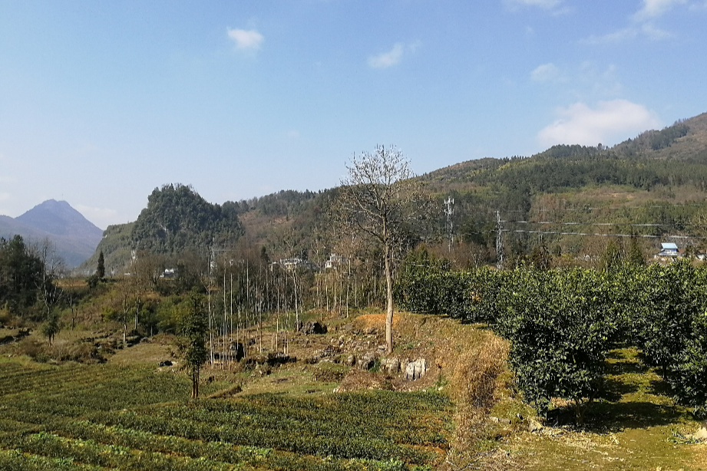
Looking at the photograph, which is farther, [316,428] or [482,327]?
[482,327]

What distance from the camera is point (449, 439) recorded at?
16.0m

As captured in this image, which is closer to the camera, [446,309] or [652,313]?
[652,313]

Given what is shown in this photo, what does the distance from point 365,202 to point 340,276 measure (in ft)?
143

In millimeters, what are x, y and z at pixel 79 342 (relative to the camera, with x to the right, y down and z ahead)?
(-37703, 14733, 62594)

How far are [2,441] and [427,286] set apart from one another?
3639 centimetres

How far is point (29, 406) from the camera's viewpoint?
30047 millimetres

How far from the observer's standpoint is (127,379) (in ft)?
134

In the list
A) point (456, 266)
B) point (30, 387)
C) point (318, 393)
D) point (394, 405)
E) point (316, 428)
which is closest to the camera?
point (316, 428)

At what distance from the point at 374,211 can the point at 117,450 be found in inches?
828

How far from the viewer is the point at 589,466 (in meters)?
12.6

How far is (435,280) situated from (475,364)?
2378 cm

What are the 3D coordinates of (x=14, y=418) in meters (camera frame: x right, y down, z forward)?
(-20.18, 10.92, 27.12)

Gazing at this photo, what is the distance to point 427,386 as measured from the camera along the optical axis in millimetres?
25281

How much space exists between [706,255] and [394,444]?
49507 millimetres

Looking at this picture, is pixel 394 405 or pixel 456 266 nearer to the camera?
pixel 394 405

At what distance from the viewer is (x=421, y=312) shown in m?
49.9

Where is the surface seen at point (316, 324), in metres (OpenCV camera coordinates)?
(-4.50, 10.84, 55.62)

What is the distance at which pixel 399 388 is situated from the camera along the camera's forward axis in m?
26.0

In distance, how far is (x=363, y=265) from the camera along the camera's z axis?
255 ft

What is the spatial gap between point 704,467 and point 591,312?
497cm

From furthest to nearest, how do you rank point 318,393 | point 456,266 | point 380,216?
point 456,266 → point 380,216 → point 318,393

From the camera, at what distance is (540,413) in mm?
16062
